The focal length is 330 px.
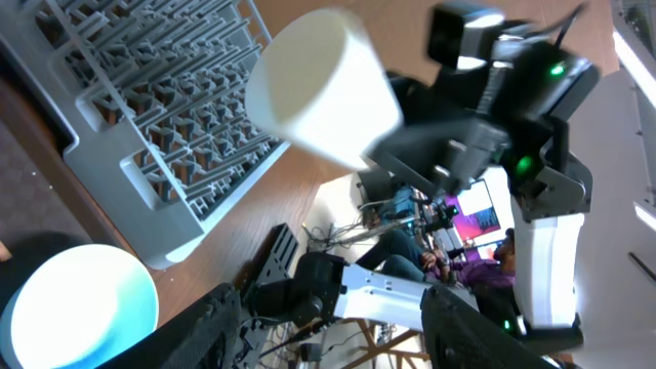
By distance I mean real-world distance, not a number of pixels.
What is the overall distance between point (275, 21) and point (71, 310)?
2.453 feet

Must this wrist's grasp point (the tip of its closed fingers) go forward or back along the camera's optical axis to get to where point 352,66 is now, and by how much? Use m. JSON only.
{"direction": "forward", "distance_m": 0.069}

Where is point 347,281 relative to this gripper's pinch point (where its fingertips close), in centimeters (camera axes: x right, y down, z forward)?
(2.5, 9.7, 35.8)

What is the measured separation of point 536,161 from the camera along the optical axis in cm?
29.2

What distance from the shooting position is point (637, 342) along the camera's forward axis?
3649 mm

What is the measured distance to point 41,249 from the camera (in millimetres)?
300

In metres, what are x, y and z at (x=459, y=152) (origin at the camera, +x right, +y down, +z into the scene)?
(0.087, -0.022, 0.224)

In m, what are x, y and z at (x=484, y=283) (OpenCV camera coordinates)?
(0.227, 0.145, 0.488)

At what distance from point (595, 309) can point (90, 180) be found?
4807 millimetres

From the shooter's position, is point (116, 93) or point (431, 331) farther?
point (116, 93)

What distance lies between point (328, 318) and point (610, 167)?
12.737 ft

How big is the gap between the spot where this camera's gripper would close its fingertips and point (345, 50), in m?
0.119

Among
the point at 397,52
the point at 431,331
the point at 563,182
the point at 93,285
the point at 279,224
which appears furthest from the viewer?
the point at 397,52

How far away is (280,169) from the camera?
782mm

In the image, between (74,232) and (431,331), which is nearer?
(431,331)

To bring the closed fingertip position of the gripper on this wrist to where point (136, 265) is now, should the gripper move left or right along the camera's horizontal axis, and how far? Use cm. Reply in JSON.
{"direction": "left", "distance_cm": 19.2}

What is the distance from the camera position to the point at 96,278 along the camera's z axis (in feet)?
1.053

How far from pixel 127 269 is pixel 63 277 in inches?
1.99

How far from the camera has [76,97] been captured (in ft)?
1.042

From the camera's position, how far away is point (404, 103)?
263 millimetres

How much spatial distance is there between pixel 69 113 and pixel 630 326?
16.811 ft

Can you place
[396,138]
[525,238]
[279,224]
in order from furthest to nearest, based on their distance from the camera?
1. [279,224]
2. [525,238]
3. [396,138]

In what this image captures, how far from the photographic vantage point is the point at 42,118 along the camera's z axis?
1.099 ft

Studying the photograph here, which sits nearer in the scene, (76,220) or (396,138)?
(396,138)

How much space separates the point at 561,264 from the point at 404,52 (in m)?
0.613

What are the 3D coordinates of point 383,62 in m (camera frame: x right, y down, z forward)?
(0.133, -0.307, 0.829)

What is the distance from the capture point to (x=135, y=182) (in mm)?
348
